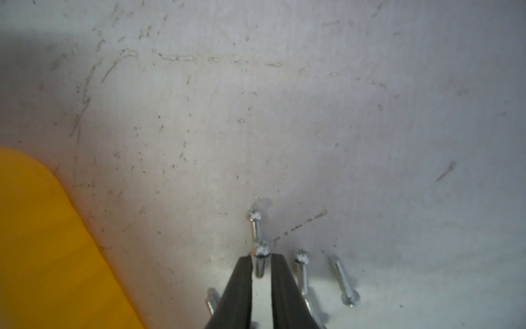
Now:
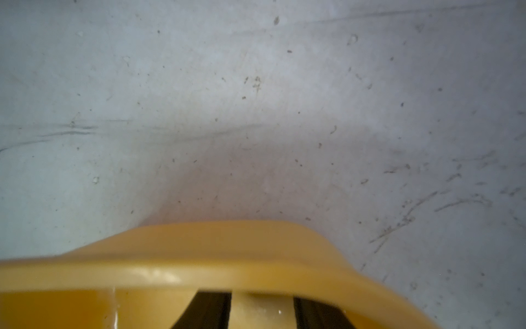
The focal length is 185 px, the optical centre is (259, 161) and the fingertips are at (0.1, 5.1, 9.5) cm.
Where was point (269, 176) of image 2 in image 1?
out of view
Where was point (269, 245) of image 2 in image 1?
out of view
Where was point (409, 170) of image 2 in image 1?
[66, 58]
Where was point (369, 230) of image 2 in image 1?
[64, 126]
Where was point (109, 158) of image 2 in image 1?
out of view
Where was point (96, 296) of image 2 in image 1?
out of view
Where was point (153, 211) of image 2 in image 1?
out of view
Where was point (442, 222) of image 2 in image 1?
[111, 89]
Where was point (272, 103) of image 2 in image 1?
out of view
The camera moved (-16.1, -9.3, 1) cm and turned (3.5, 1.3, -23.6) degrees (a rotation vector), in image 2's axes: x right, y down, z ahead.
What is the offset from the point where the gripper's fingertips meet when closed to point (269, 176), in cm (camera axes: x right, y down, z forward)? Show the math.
Match in image 1: out of view, so can't triangulate
Estimated depth ~ 10.4 cm
Right of the camera = (x - centre x) * depth / focal length = (269 - 259) * 10.4 / 185 = 0.6 cm
Down from the camera = (y - centre y) * depth / focal length = (176 - 161) * 10.4 / 185 = 0.8 cm
Offset = (right, down, depth) - fingertips = (0.6, 0.8, 10.4) - (0.1, 5.1, 9.5) = (0.5, -4.3, 0.9) cm
Between the fingers? no
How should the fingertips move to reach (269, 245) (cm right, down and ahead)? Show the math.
Match in image 1: out of view, so can't triangulate
Estimated depth ~ 8.7 cm
Right of the camera ~ 0.5 cm
Down from the camera ~ 3.7 cm
Offset = (right, down, depth) - fingertips = (0.5, 3.7, 8.7) - (0.1, 5.1, 9.5) = (0.4, -1.4, -0.8) cm
Between the fingers? maybe
